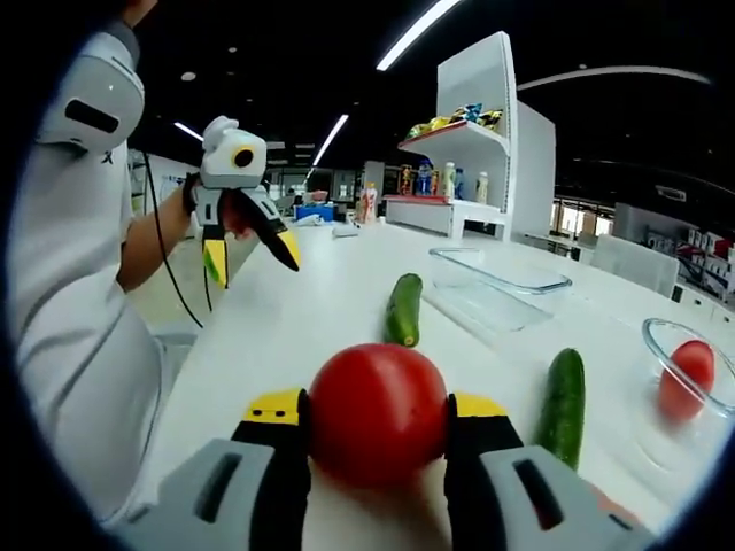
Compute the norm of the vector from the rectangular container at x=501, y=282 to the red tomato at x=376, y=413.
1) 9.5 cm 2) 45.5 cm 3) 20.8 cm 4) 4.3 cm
3
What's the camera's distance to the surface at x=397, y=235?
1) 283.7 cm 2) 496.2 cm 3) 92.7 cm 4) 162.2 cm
3
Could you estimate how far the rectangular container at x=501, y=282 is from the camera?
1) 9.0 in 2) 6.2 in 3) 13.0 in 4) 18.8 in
1
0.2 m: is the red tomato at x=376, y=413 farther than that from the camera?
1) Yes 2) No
2
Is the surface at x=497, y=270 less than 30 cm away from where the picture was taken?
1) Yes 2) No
2
